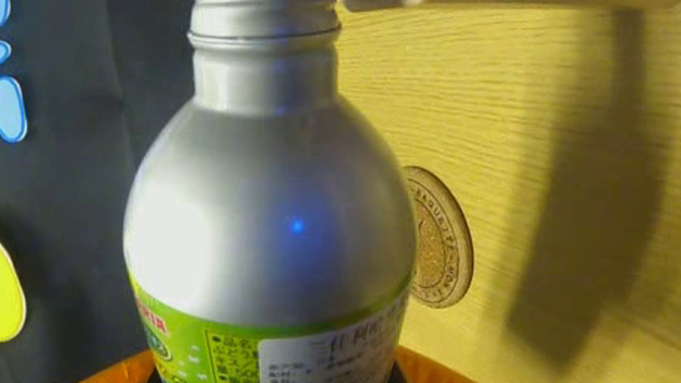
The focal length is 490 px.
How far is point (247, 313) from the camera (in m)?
0.08
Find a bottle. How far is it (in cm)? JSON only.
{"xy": [264, 233], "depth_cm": 7.9}
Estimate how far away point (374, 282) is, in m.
0.09
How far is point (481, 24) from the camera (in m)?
0.22
